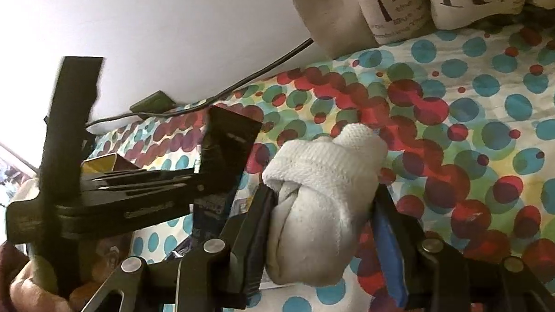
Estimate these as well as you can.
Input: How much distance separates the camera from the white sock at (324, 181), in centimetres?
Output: 9.8
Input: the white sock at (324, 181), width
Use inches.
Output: 1.4
